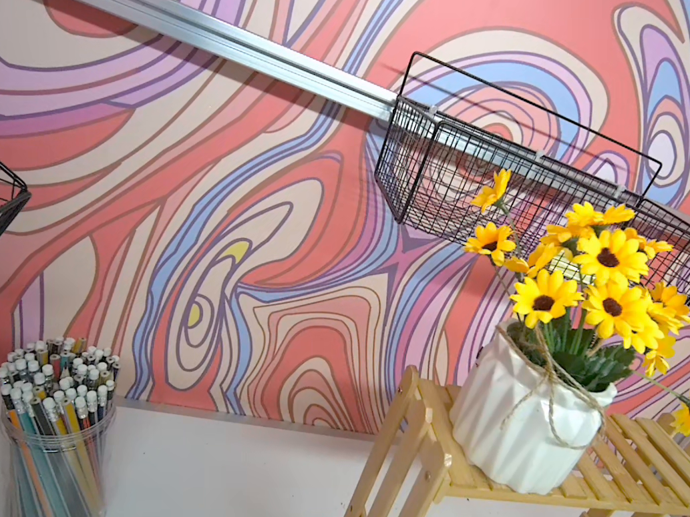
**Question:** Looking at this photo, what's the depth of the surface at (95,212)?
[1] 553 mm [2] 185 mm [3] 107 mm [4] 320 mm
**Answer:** 1

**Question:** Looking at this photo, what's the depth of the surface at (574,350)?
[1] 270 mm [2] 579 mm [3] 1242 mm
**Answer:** 1

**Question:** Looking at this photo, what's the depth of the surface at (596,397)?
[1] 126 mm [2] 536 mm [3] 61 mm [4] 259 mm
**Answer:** 4

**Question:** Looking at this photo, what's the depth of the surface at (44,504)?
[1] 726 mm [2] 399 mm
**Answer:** 2

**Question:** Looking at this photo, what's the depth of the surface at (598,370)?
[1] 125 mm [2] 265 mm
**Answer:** 2

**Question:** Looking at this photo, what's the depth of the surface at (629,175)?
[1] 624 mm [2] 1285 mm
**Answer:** 1

